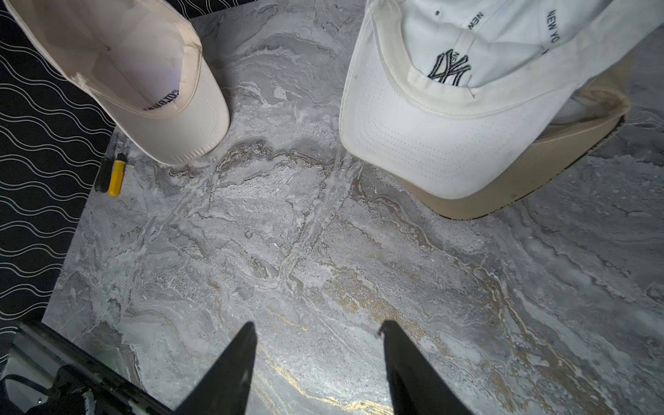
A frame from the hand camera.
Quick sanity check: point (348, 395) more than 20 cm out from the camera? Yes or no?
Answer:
Yes.
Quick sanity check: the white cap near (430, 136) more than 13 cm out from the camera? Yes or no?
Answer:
Yes.
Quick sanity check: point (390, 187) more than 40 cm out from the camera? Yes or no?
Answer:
No.
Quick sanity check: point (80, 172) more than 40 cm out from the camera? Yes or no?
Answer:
Yes.
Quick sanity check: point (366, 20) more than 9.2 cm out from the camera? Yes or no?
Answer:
Yes.
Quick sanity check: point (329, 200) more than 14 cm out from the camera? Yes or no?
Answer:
Yes.
